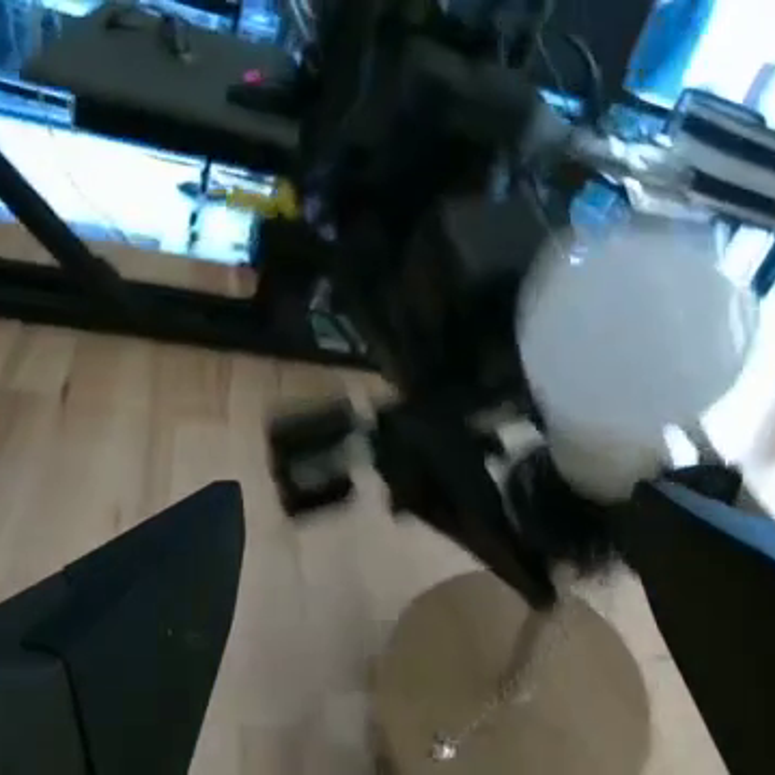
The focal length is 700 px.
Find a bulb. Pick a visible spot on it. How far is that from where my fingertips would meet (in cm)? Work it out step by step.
Where the fingertips would meet: pixel (444, 508), depth: about 10.9 cm
Bulb: pixel (633, 315), depth: about 16.8 cm
Ahead = object depth - fingertip depth = 16.8 - 10.9 = 5.9 cm
Right of the fingertips: about 5.1 cm
Down from the fingertips: about -3.6 cm
Total distance = sqrt(ahead^2 + right^2 + down^2) = sqrt(5.9^2 + 5.1^2 + (-3.6)^2) = 8.6 cm
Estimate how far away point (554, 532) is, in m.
0.23
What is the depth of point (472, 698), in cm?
36.8
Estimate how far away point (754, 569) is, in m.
0.08
